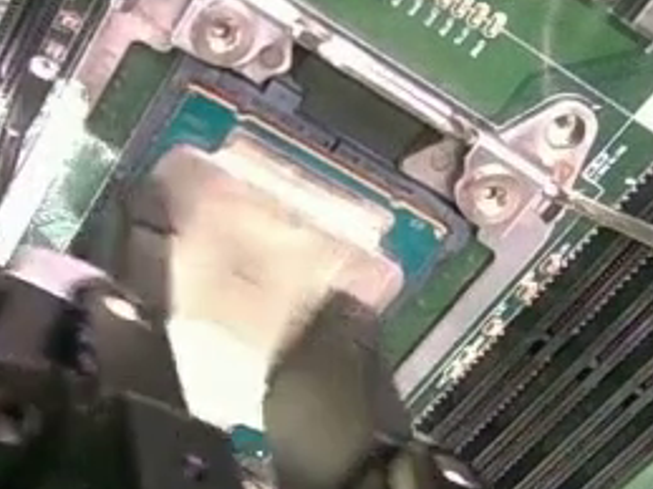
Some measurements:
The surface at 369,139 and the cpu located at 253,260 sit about 1.0 in from each other.
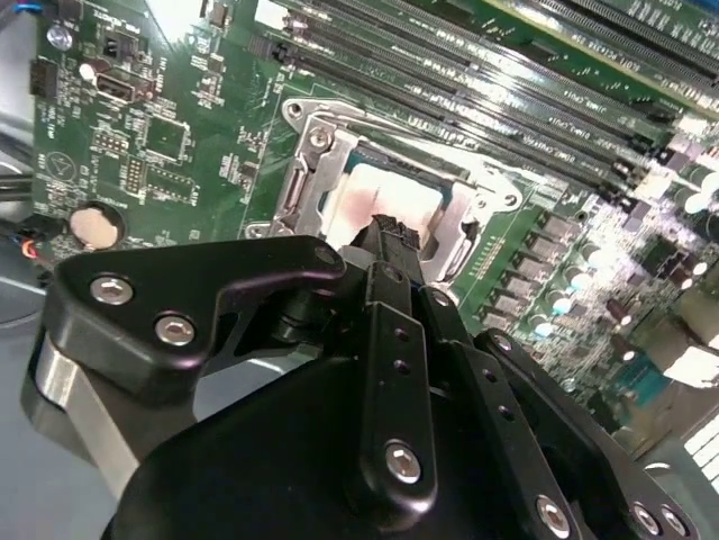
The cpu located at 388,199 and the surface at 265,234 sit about 2.2 in from each other.
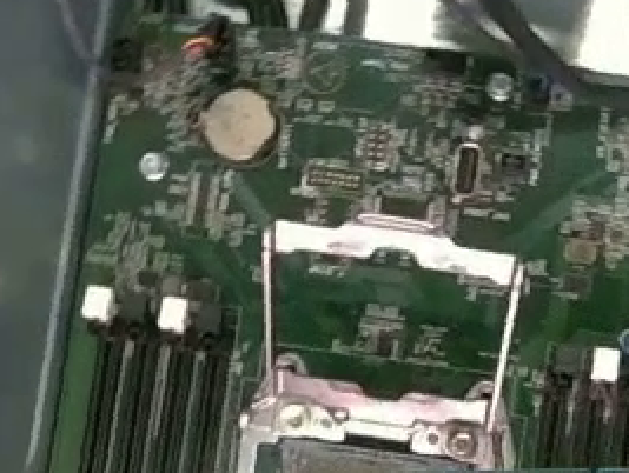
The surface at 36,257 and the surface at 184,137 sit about 2.1 in from each other.
